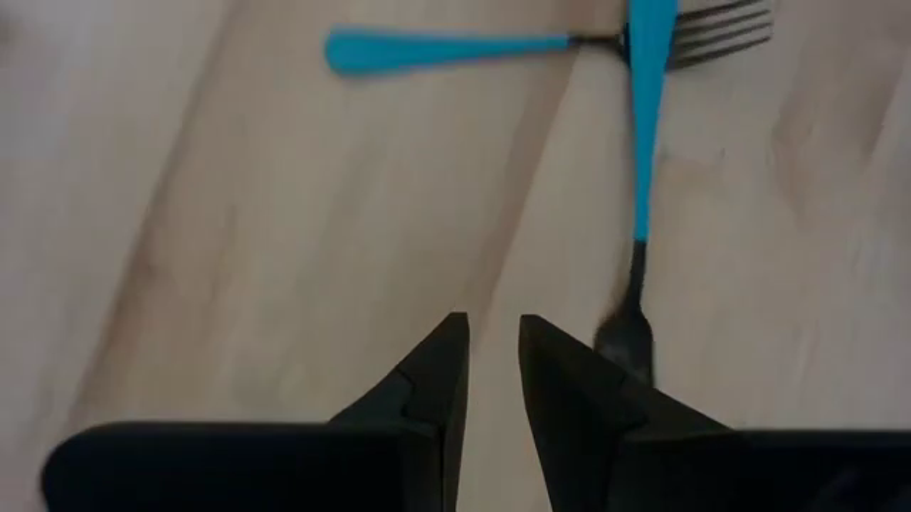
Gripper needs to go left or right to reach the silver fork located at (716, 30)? right
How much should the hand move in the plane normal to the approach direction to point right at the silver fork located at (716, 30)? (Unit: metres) 0.101 right, 0.082 up
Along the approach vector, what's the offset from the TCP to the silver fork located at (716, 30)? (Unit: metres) 0.124
